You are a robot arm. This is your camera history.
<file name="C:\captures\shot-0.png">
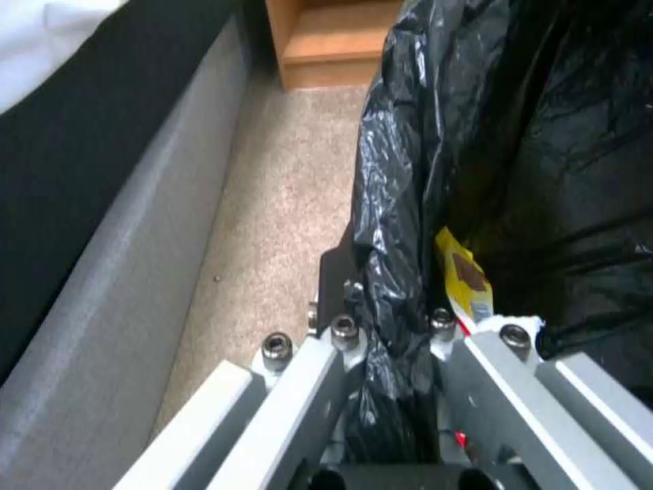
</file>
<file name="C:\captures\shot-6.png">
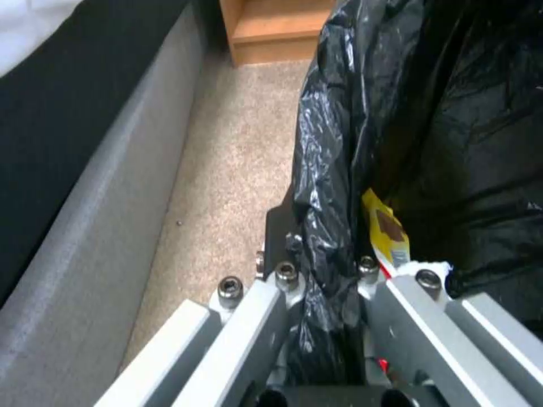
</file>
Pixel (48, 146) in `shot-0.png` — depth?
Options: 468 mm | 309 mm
309 mm
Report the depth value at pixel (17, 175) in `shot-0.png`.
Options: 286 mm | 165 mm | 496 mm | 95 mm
286 mm
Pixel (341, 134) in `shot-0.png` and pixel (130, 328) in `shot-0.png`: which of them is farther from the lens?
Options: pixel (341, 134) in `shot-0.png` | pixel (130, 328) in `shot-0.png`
pixel (341, 134) in `shot-0.png`
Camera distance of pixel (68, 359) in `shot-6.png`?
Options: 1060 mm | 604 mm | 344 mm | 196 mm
344 mm
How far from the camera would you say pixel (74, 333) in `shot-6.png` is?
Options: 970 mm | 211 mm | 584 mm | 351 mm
351 mm
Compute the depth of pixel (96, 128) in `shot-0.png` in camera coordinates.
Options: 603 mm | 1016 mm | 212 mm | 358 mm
358 mm
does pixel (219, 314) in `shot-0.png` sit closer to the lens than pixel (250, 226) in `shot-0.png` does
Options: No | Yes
Yes
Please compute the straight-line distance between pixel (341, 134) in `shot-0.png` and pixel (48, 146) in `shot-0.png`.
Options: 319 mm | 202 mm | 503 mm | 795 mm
503 mm
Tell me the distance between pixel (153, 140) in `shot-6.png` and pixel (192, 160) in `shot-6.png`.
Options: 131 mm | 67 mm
131 mm
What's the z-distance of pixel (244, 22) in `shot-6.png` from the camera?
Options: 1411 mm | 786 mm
786 mm
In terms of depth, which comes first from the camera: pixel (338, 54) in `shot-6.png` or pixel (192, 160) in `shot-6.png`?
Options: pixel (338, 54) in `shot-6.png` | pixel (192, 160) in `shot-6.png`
pixel (338, 54) in `shot-6.png`
